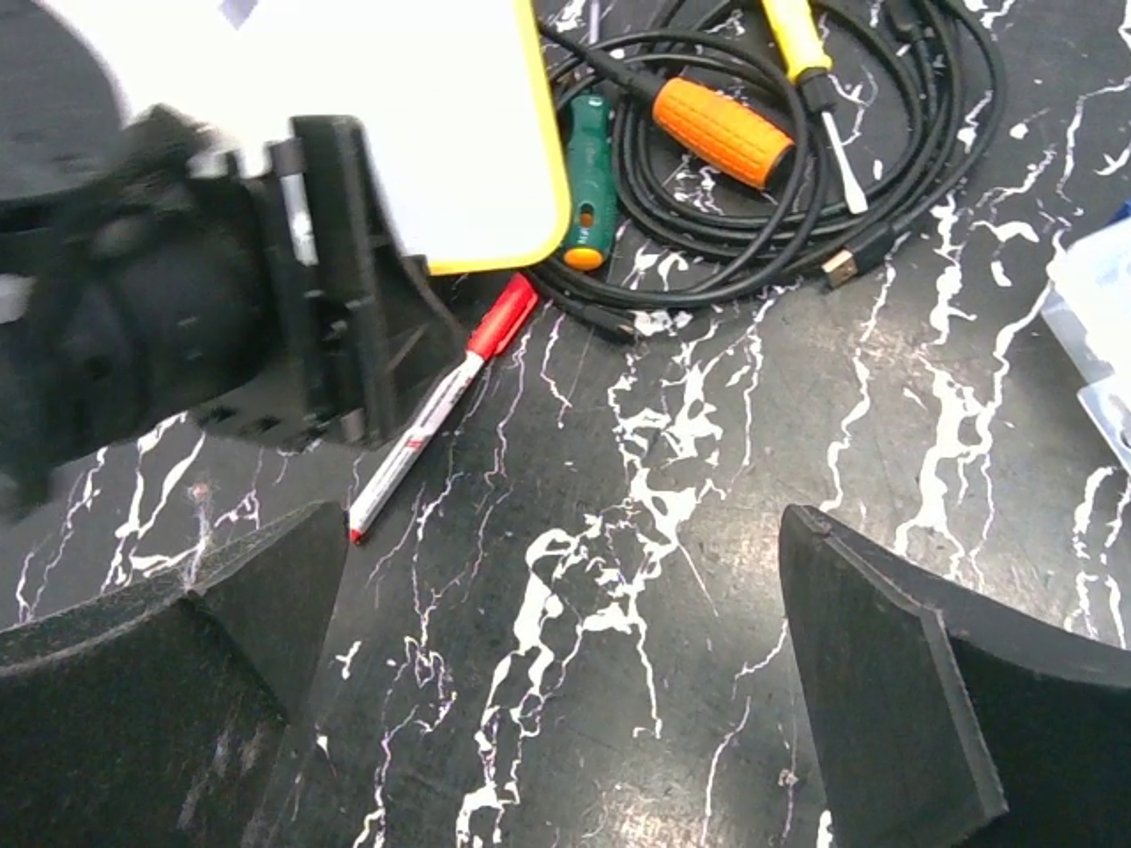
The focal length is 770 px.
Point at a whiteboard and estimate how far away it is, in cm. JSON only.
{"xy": [426, 66], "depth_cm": 28.2}
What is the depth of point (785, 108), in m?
0.350
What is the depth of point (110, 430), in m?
0.184
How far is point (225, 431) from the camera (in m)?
0.247
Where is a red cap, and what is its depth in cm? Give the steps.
Location: (504, 318)
Opposite edges: (479, 355), (529, 283)
Size in the image = sqrt((529 - 479)^2 + (355 - 283)^2) = 88 px
Actual size ≈ 4.0 cm
Depth = focal length * actual size / size in the image = 770 * 4.0 / 88 = 35.0 cm
